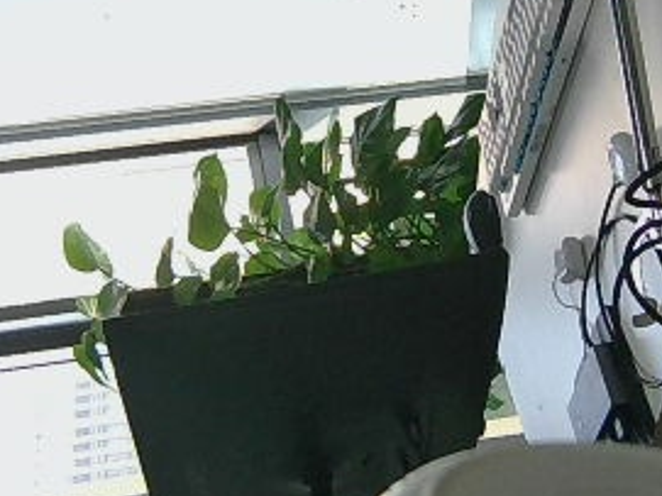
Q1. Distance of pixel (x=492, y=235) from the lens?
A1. 4.9 feet

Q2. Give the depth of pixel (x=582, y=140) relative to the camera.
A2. 3.6 feet

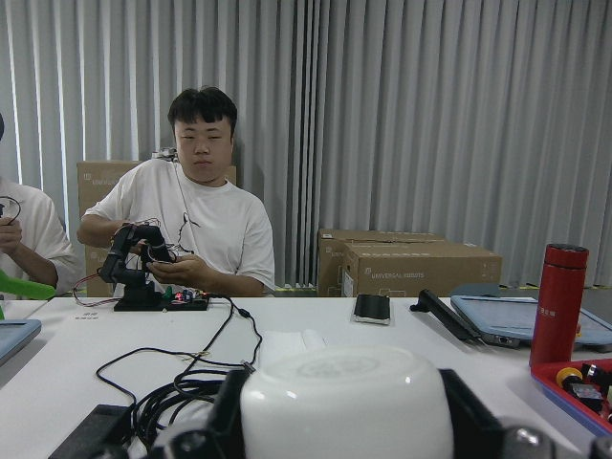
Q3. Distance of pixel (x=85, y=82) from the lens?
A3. 9.7 feet

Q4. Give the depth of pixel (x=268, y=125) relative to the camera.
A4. 10.5 feet

